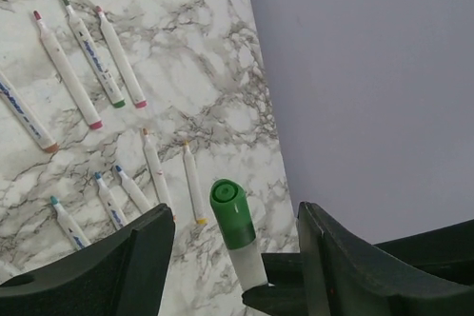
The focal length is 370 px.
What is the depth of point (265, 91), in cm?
72.5
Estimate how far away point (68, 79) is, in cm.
33.8
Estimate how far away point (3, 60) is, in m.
0.297
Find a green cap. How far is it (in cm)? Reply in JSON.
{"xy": [227, 196], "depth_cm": 12.7}
